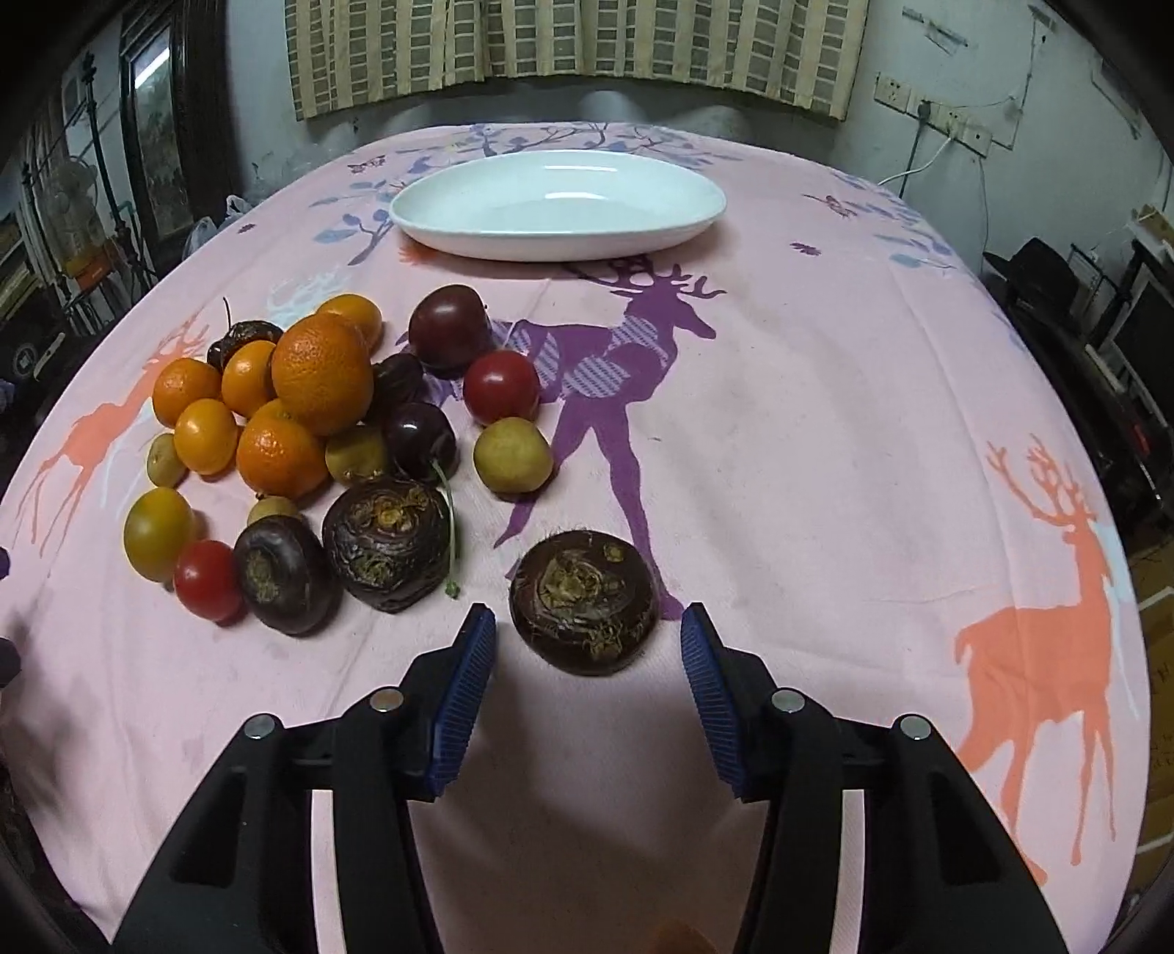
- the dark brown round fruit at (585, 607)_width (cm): 4.0
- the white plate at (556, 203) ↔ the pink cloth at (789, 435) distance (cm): 28.3
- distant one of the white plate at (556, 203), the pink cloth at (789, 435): white plate
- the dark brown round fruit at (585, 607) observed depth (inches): 4.5
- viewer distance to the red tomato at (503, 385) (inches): 6.4
